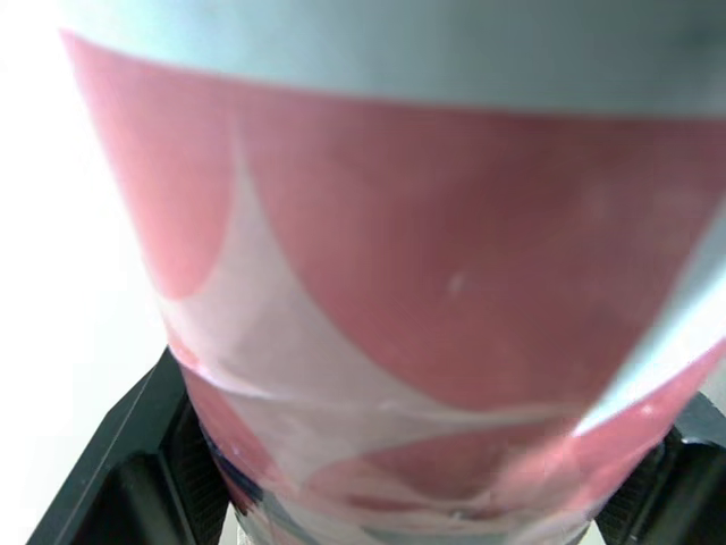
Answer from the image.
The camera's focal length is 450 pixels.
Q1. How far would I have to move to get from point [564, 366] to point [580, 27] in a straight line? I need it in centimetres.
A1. around 4 centimetres

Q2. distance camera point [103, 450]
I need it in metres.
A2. around 0.06 metres

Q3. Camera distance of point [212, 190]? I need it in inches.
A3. around 2 inches

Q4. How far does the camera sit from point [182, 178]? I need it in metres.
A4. around 0.05 metres

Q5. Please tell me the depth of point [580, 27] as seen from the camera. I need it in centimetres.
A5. around 5 centimetres

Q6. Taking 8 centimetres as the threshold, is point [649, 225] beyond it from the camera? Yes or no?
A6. no

